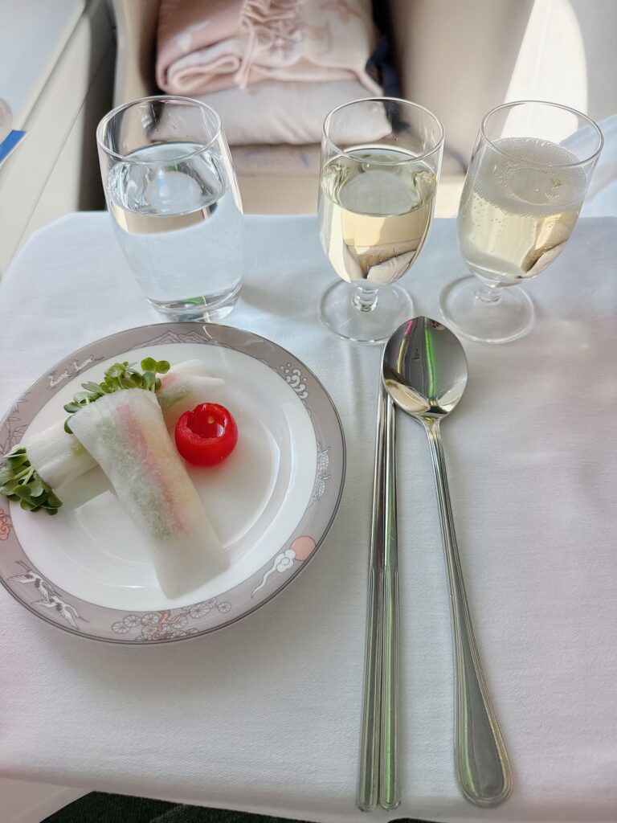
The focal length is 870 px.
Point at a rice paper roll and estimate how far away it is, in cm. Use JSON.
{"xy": [151, 485], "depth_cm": 36.0}
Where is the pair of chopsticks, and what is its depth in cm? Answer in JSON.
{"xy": [382, 629], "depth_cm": 33.9}
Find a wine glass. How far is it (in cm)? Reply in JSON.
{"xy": [375, 209], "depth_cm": 40.2}
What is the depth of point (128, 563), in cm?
35.6
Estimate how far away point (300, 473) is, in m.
0.38
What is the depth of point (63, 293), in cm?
46.4
